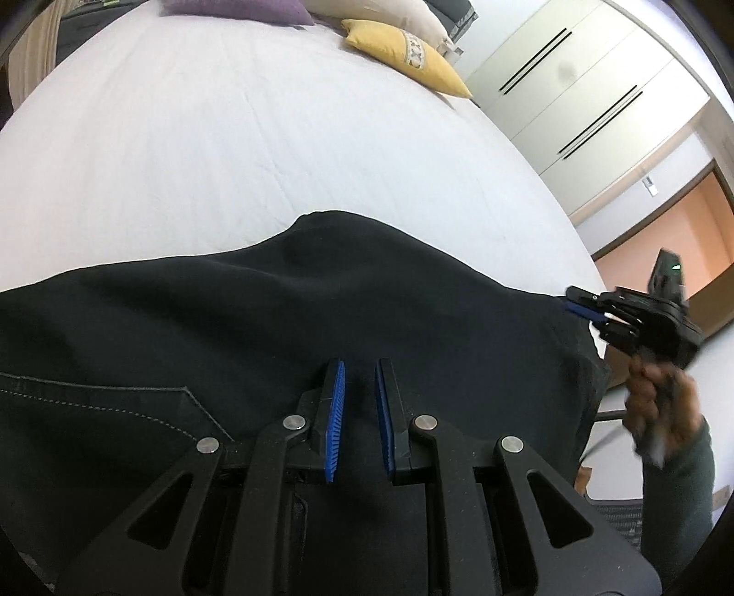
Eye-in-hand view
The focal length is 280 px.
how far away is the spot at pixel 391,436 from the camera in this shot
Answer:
3.0 inches
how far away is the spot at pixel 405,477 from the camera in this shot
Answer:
2.6 inches
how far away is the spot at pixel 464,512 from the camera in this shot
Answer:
1.8 inches
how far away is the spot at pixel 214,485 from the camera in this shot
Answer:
2.1 inches
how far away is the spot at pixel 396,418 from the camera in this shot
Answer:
3.2 inches
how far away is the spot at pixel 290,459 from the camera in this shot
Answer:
2.6 inches
